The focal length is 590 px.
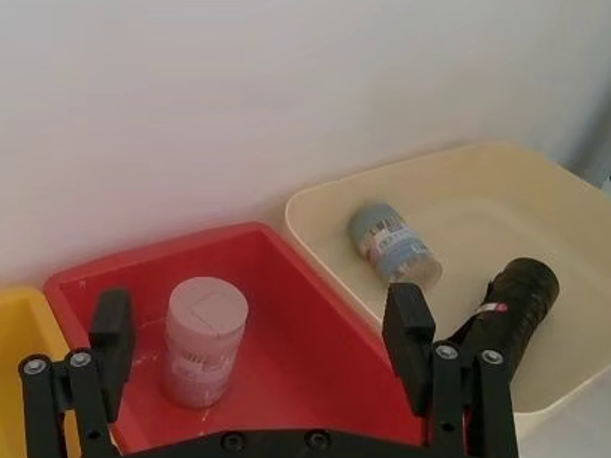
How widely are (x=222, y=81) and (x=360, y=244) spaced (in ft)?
0.817

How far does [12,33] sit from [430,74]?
0.393 metres

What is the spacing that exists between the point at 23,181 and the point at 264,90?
0.606ft

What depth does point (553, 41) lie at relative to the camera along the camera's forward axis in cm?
67.6

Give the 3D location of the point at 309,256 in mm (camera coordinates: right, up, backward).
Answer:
(2, -22, -462)

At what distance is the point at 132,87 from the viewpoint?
349mm

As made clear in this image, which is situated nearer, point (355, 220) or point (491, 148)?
point (355, 220)

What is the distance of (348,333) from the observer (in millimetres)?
419

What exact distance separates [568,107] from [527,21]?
228 millimetres

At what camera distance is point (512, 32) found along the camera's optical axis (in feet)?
2.020

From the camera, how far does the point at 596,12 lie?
0.697m

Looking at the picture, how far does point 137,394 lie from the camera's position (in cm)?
40.2

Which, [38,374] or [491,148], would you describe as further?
[491,148]

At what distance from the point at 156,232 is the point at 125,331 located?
28.3 cm

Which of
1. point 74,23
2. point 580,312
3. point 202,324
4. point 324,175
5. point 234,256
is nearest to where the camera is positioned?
point 74,23

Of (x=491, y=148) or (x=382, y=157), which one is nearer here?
(x=382, y=157)

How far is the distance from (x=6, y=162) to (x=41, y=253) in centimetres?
7.4

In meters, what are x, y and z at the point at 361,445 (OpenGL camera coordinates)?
(0.011, -0.043, -0.116)

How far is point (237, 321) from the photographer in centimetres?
37.3

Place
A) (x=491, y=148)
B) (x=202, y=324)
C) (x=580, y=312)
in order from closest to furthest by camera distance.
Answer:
(x=202, y=324) → (x=580, y=312) → (x=491, y=148)

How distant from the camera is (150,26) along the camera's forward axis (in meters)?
0.334

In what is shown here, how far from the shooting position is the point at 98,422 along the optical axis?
0.431 ft

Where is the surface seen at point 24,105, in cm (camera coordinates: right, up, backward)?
(-15.0, 6.6, -30.4)
